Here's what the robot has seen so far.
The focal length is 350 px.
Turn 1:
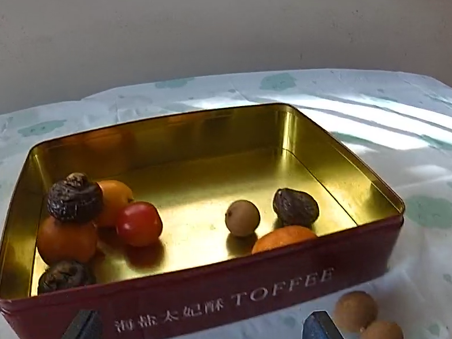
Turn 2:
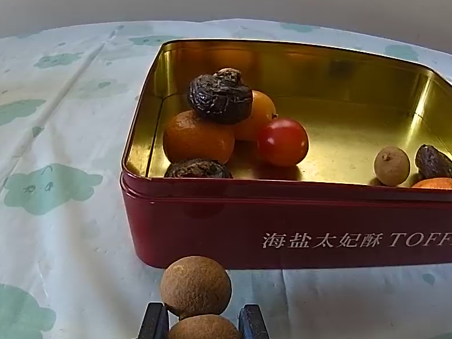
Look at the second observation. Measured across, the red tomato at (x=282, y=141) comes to 3.1 centimeters.
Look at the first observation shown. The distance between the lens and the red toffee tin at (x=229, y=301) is 17.9 centimeters.
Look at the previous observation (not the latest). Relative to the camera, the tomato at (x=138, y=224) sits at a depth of 22.9 centimeters.
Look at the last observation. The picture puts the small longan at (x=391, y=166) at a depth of 19.1 centimeters.
